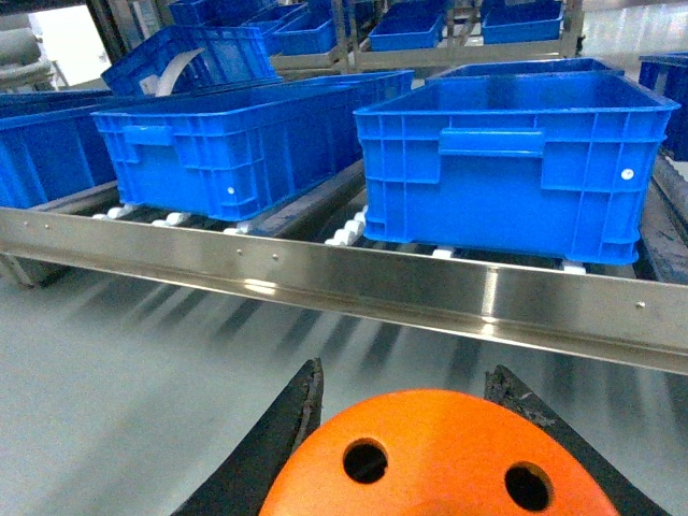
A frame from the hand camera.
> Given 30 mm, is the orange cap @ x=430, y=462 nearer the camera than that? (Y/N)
N
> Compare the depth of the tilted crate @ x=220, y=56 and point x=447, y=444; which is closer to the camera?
Point x=447, y=444
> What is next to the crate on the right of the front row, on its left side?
Another blue crate is next to it, on its left.
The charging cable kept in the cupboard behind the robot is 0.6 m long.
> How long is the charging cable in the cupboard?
0.6 m
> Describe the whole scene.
Several blue plastic crates stand on a metal rack with rollers, and more crates are on a higher level behind them. A smooth grey floor lies in front of the rack. A rounded orange part with two dark holes sticks up at the bottom of the view, with dark pieces on either side.
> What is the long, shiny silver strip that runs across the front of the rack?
It is a metal rail that forms the front edge of the rack.
